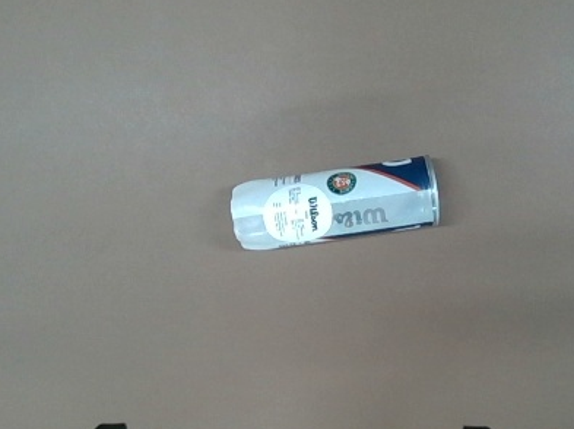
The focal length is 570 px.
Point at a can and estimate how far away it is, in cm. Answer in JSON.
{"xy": [386, 196], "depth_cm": 56.7}
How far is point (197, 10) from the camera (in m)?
0.61
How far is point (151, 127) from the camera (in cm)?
63.5
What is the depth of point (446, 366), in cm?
66.9
